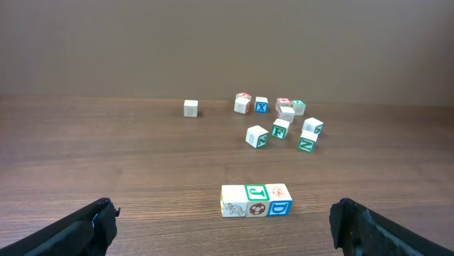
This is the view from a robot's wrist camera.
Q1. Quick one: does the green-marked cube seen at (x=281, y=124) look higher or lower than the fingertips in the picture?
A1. higher

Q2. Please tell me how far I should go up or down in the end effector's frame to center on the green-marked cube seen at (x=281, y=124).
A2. down by 5.2 inches

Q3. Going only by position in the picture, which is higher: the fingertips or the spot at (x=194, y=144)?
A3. the spot at (x=194, y=144)

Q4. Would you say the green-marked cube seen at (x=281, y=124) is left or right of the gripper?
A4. right

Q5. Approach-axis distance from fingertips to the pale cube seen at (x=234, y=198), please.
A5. approximately 6.2 inches

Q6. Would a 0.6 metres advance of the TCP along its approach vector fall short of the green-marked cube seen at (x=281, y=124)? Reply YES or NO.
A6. NO

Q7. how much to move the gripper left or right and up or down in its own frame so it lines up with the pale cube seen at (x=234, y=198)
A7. right by 0.3 inches / down by 5.5 inches

